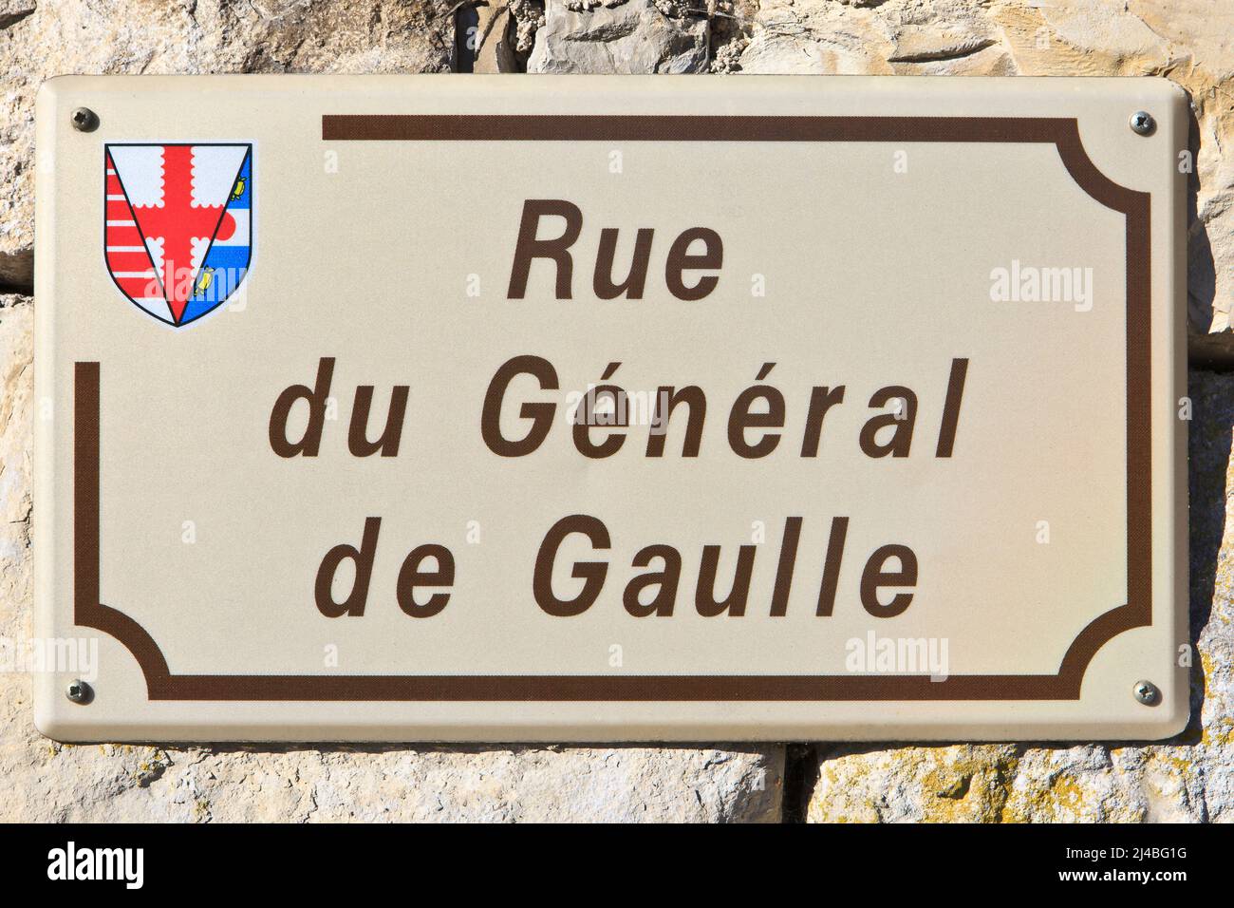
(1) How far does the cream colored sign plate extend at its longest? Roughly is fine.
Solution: approximately 18 inches
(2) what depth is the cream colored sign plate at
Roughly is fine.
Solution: approximately 19 inches
